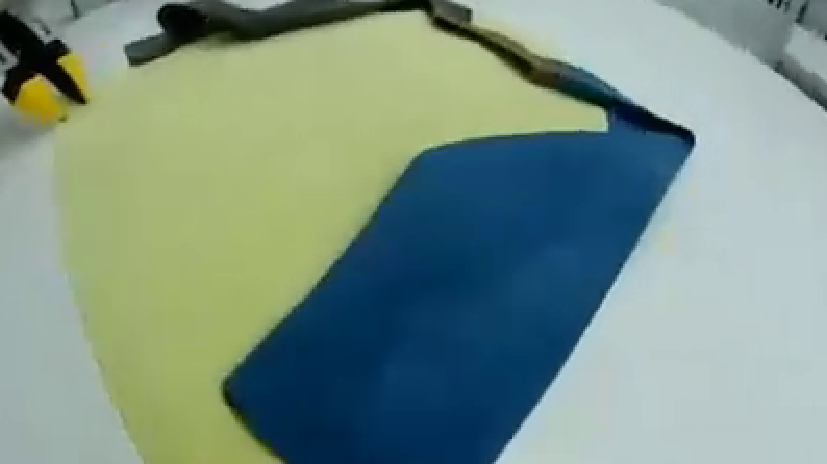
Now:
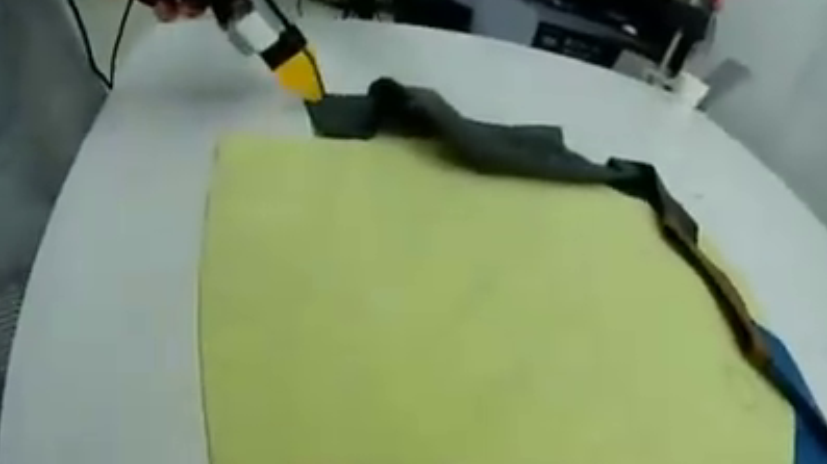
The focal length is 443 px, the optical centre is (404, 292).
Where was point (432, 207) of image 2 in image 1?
[217, 72]
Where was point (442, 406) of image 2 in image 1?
[215, 174]
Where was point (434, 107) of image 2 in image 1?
[213, 9]
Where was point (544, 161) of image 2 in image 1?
[318, 11]
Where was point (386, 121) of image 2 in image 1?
[185, 38]
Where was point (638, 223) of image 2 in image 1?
[416, 29]
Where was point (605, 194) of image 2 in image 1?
[382, 18]
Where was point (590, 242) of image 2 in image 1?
[360, 51]
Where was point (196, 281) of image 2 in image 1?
[53, 178]
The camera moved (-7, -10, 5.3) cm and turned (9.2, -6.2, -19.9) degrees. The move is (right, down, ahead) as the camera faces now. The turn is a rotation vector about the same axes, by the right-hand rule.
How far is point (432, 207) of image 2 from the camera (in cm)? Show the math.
Same point in image 1: (217, 72)
Lens distortion: too large to triangulate
Depth by eye: about 27.1 cm
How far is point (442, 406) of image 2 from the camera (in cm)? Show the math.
Same point in image 1: (215, 174)
Lens distortion: too large to triangulate
Depth by eye: about 17.7 cm
